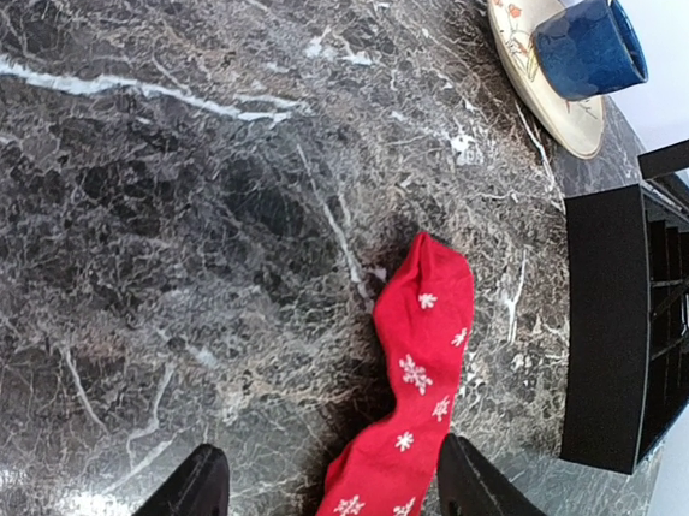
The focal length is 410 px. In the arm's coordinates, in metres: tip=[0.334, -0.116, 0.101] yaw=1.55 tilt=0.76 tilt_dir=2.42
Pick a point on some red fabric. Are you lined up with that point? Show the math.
Red fabric: at (378, 481)
Where the gripper would land, going straight down: (221, 389)
Gap right in the image: about 0.074 m
Gap up in the image: about -0.056 m
Image right, in the arm's axes = (cos(yaw), sin(yaw)) = (cos(1.55), sin(1.55)) = (0.021, 1.000)
Image up, in the arm's axes = (-sin(yaw), cos(yaw)) = (-1.000, 0.021)
Move = gap right * image right + gap up * image up = 0.074 * (0.021, 1.000) + (-0.056) * (-1.000, 0.021) = (0.058, 0.073) m
Goal = tip + move = (0.334, -0.116) + (0.058, 0.073) = (0.392, -0.043) m
Distance to move = sqrt(0.058^2 + 0.073^2) = 0.093 m
Lined up (within 0.02 m)? 0.093 >= 0.02, so no
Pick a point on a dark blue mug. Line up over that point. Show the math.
Dark blue mug: at (589, 52)
Where the gripper would land, going straight down: (221, 389)
Gap right in the image: about 0.269 m
Gap up in the image: about 0.232 m
Image right, in the arm's axes = (cos(yaw), sin(yaw)) = (cos(1.55), sin(1.55)) = (0.021, 1.000)
Image up, in the arm's axes = (-sin(yaw), cos(yaw)) = (-1.000, 0.021)
Move = gap right * image right + gap up * image up = 0.269 * (0.021, 1.000) + 0.232 * (-1.000, 0.021) = (-0.226, 0.274) m
Goal = tip + move = (0.334, -0.116) + (-0.226, 0.274) = (0.108, 0.158) m
Distance to move = sqrt((-0.226)^2 + 0.274^2) = 0.355 m
Already lined up (within 0.02 m)? 0.355 >= 0.02, so no
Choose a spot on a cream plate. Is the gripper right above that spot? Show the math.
Cream plate: at (520, 1)
Where the gripper would land, going straight down: (221, 389)
Gap right in the image: about 0.261 m
Gap up in the image: about 0.310 m
Image right, in the arm's axes = (cos(yaw), sin(yaw)) = (cos(1.55), sin(1.55)) = (0.021, 1.000)
Image up, in the arm's axes = (-sin(yaw), cos(yaw)) = (-1.000, 0.021)
Move = gap right * image right + gap up * image up = 0.261 * (0.021, 1.000) + 0.310 * (-1.000, 0.021) = (-0.305, 0.268) m
Goal = tip + move = (0.334, -0.116) + (-0.305, 0.268) = (0.029, 0.152) m
Distance to move = sqrt((-0.305)^2 + 0.268^2) = 0.406 m
Lined up (within 0.02 m)? 0.406 >= 0.02, so no
